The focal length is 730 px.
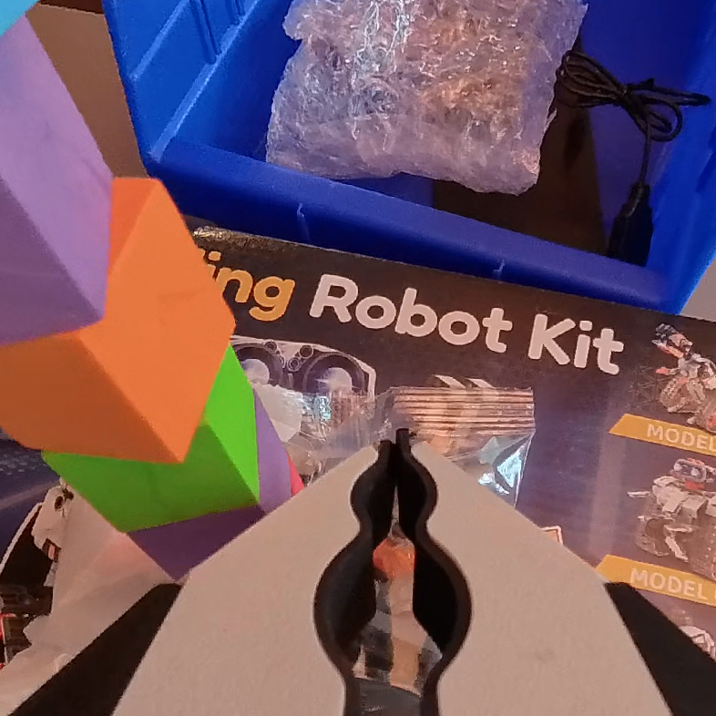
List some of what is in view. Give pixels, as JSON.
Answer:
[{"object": "clear wrapper", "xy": [465, 398]}, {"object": "black cable", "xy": [636, 115]}]

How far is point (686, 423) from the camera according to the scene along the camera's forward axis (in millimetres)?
224

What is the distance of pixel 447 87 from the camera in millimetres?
315

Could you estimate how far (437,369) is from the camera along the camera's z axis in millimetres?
238

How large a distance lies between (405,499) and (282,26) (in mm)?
300

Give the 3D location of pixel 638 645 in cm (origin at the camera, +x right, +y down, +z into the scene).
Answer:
(3.3, 3.4, 7.9)

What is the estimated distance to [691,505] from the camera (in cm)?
20.8

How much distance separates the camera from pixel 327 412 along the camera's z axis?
0.698ft

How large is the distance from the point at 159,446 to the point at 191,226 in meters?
0.23

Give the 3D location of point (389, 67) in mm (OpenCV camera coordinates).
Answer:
(14, -112, 329)

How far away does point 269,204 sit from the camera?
0.29 metres

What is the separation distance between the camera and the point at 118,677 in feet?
0.25

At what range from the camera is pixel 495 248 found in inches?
10.74
